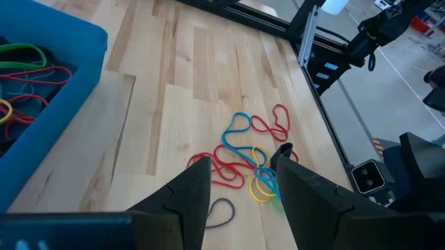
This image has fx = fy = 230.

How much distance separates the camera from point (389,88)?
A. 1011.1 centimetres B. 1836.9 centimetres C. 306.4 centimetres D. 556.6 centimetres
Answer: C.
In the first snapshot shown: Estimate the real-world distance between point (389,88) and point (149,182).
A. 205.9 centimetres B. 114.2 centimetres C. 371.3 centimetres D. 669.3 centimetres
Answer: C.
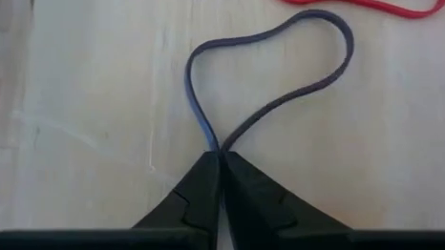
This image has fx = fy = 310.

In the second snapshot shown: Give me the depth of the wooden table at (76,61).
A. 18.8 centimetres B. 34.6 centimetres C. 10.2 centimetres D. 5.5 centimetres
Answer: C.
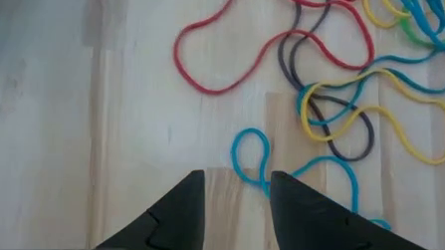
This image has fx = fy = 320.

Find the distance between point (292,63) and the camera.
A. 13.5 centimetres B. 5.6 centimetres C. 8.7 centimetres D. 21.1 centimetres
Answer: D.
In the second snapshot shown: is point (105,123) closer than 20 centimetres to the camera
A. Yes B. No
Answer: A.
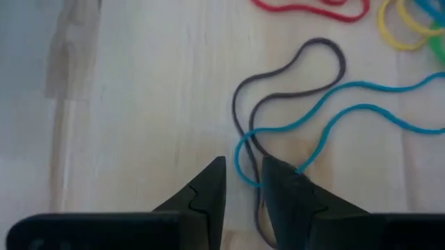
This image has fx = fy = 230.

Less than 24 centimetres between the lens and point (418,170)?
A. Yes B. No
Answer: A.
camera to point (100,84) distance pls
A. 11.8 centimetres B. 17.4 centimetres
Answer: A.
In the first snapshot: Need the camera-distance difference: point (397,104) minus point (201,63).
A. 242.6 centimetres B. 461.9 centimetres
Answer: A.
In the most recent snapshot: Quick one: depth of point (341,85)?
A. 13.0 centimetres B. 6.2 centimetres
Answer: A.
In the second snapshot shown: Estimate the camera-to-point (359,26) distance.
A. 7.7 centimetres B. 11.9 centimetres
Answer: B.
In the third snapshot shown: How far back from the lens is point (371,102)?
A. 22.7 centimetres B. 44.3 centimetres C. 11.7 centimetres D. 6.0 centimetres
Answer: A.
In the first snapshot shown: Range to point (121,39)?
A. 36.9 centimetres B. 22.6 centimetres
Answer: A.
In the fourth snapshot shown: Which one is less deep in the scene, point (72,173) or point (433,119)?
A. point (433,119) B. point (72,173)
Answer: B.
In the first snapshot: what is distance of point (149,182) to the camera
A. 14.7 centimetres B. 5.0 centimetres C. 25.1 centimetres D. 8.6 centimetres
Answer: C.
